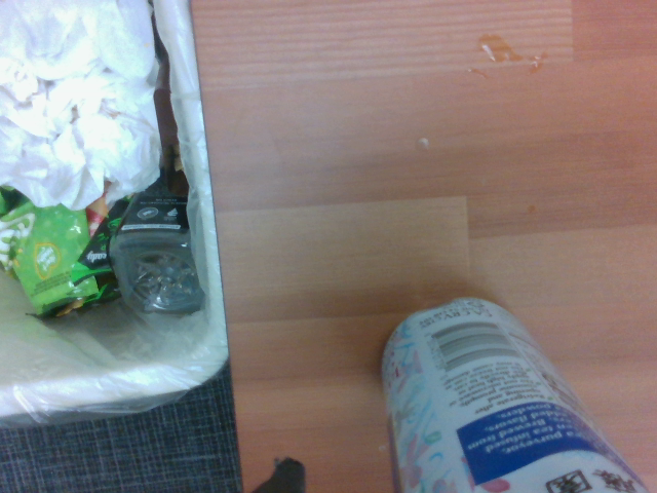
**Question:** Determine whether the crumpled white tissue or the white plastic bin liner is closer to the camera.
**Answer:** The white plastic bin liner.

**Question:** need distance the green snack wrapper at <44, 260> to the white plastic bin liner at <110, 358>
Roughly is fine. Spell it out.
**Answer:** One hundred three millimetres.

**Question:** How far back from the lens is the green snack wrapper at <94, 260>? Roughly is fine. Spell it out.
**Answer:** Three hundred seventy-nine millimetres.

